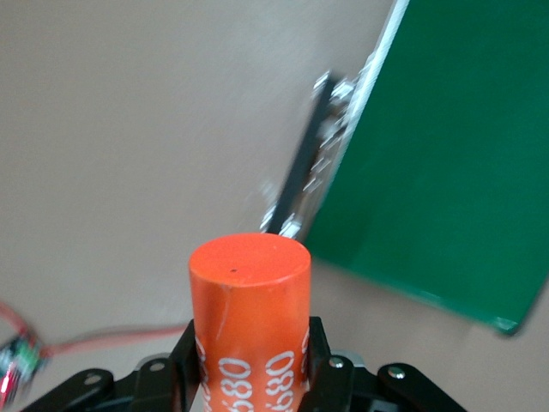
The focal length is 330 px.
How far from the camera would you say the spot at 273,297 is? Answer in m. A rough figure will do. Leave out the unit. 0.11
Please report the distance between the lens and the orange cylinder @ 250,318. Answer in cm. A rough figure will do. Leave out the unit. 11
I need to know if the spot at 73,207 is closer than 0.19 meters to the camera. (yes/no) no
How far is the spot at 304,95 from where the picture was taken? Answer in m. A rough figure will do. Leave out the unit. 0.26
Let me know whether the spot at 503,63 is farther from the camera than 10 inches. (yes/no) no
